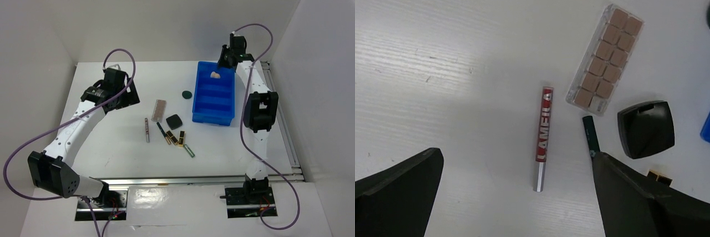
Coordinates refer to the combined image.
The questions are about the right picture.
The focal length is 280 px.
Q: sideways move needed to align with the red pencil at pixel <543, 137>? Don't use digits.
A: right: twenty-five millimetres
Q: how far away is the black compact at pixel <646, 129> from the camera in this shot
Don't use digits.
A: three hundred fifty-eight millimetres
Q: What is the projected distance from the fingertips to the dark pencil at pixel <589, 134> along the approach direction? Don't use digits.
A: one hundred thirty-six millimetres
